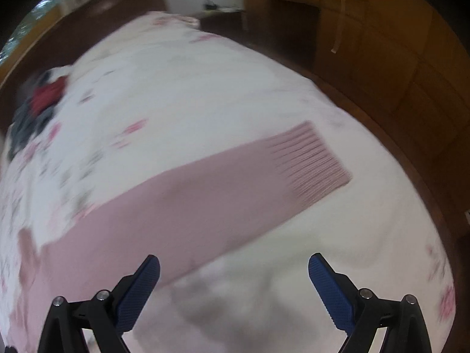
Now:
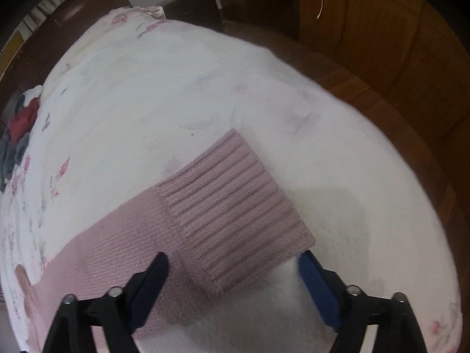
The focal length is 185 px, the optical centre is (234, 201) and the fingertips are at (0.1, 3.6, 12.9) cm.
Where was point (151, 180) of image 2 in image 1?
[256, 137]
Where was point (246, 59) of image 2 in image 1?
[302, 85]
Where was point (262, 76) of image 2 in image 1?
[314, 97]
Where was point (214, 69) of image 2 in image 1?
[279, 86]
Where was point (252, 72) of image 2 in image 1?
[307, 94]
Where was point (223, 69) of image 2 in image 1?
[286, 87]
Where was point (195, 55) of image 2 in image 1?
[261, 71]
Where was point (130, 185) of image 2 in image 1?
[237, 138]
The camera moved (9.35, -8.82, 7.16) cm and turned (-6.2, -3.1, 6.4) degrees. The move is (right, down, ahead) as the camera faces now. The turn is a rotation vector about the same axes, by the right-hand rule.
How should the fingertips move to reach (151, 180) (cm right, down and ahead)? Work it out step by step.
In image 1: (256, 137)
Lens distortion: small
Corrected for the turn = (256, 137) rotated by (6.2, 3.1, -6.4) degrees = (259, 110)
Parallax in x = 259 − 151 = 108 px
Pixels from centre = 259 − 234 = 25 px
Depth = (focal length × move right − pixels from centre × move ahead) ÷ parallax = (185 × 9.35 − 25 × 7.16) ÷ 108 = (1729.75 − 179) ÷ 108 = 1550.75 ÷ 108 = 14.4 cm
Right of the camera ≈ -6.9 cm
Down from the camera ≈ -1.8 cm
From the fingertips = (right, down, depth) − fingertips = (-6.9, -1.8, 14.4) − (0.1, 3.6, 12.9) = (-7.0, -5.4, 1.5) cm
If I closed now, would that point be between the fingertips? no
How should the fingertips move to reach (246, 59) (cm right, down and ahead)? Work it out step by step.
In image 1: (302, 85)
Lens distortion: too large to triangulate
Depth ≈ 16.4 cm
Right of the camera ≈ 1.4 cm
Down from the camera ≈ -16.0 cm
From the fingertips = (right, down, depth) − fingertips = (1.4, -16.0, 16.4) − (0.1, 3.6, 12.9) = (1.3, -19.6, 3.5) cm
If I closed now, would that point be between the fingertips? no
